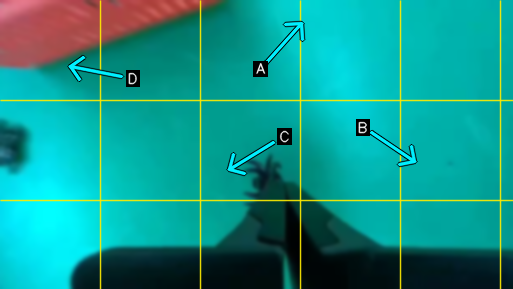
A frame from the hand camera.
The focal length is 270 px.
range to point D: 153 millimetres
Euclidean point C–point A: 79 millimetres
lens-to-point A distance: 130 millimetres
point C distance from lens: 134 millimetres
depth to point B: 117 millimetres
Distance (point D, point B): 187 millimetres
